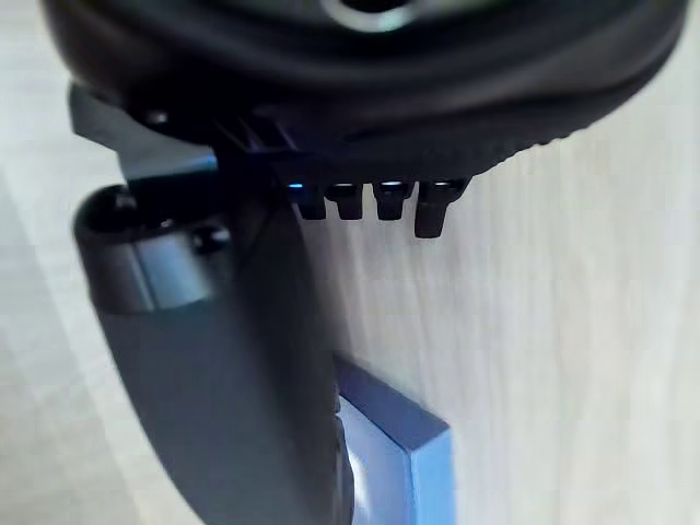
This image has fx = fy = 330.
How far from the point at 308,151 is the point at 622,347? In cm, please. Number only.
15.7

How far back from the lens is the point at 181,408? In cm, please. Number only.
6.0

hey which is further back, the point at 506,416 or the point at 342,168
point at 506,416

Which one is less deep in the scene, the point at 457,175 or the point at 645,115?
point at 457,175

